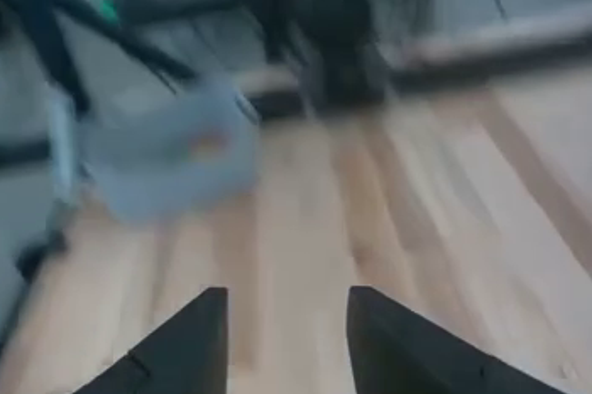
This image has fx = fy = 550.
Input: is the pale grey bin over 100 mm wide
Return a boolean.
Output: true
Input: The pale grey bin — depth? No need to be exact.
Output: 594 mm from the camera.
